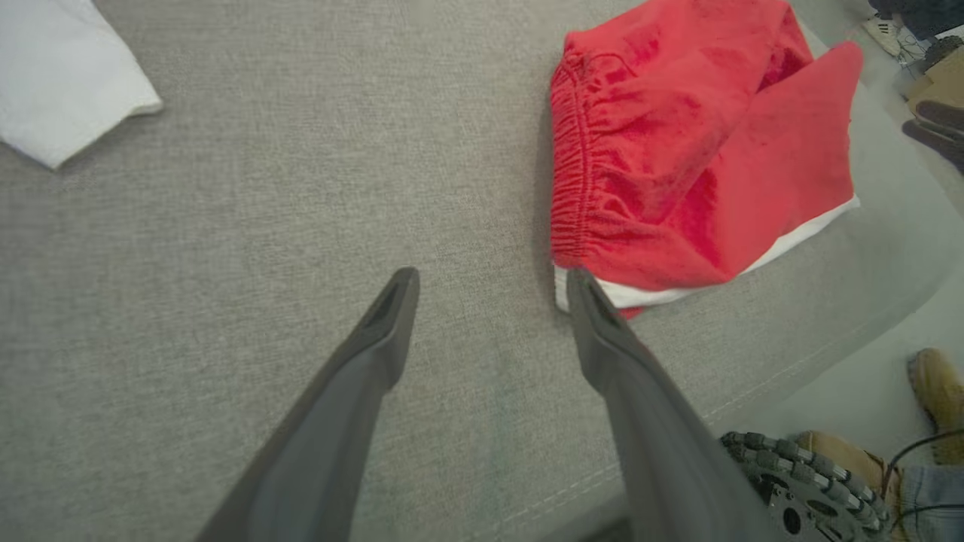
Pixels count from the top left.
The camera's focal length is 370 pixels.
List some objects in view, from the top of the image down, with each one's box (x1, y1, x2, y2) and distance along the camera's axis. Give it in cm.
white cloth: [554, 194, 860, 312], 14.3 cm
tan shoe: [796, 431, 908, 542], 53.6 cm

